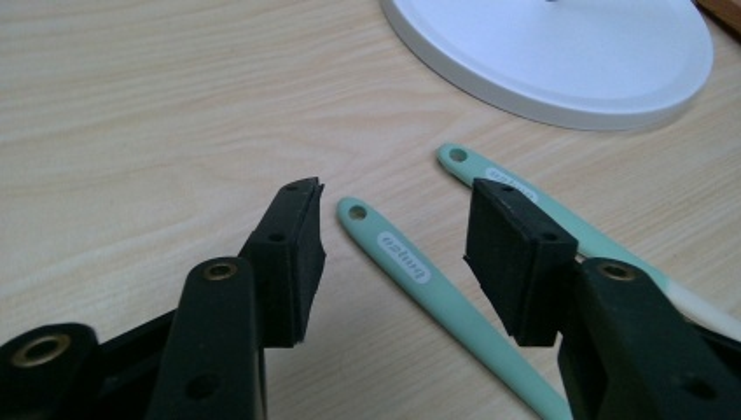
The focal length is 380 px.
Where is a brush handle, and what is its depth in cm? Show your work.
Location: (380, 238)
Opposite edges: (441, 323), (466, 298)
Span in pixels = √((466 − 441)² + (323 − 298)²) = 35 px
True span ≈ 1.3 cm
Depth = focal length × true span ÷ span in pixels = 380 × 1.3 ÷ 35 = 14.1 cm
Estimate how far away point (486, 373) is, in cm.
13.0
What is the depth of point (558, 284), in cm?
7.7
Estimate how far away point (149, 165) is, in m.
0.15
